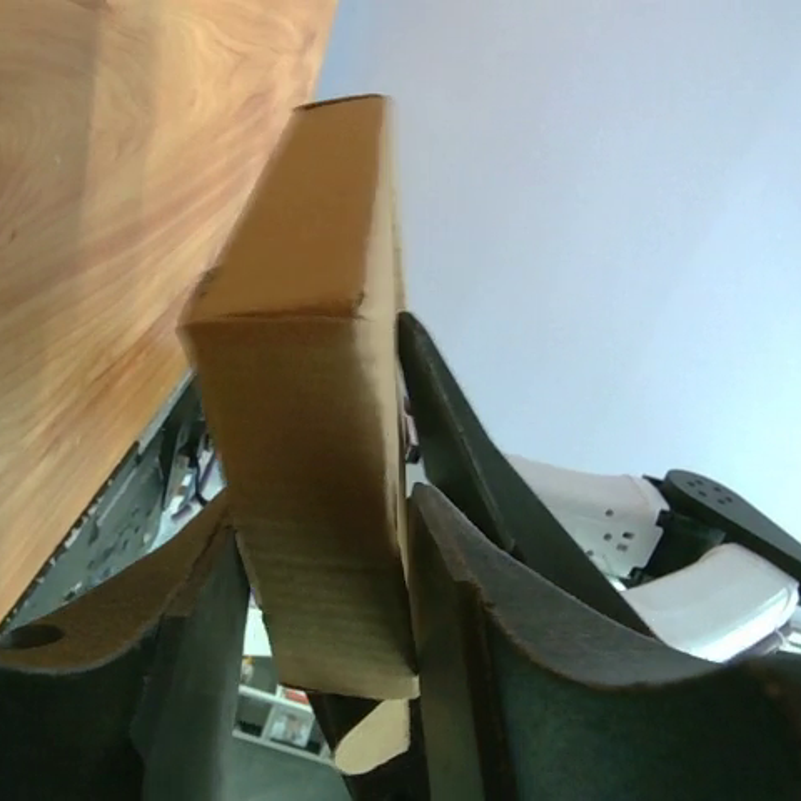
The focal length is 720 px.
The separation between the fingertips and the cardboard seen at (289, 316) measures 6.4 centimeters.
